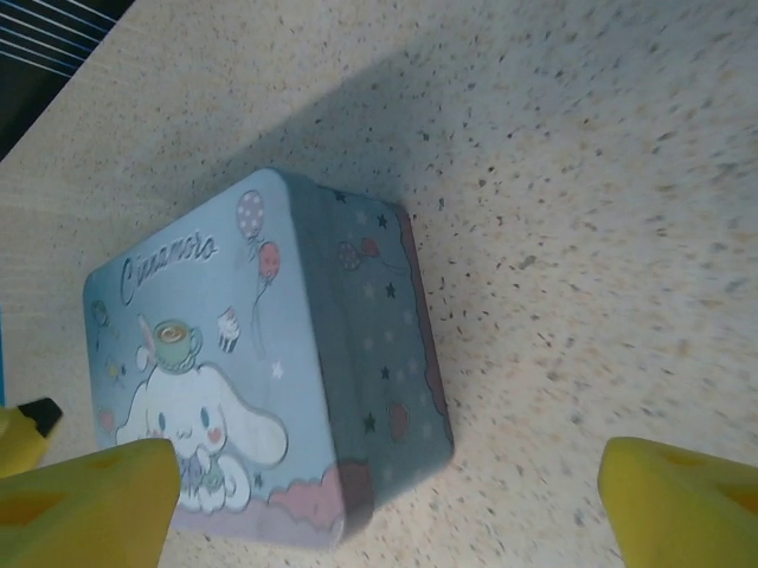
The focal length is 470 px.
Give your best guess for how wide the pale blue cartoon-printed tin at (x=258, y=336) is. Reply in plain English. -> I'd say 125 mm.
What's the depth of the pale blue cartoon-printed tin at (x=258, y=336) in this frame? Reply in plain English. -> About 161 mm.
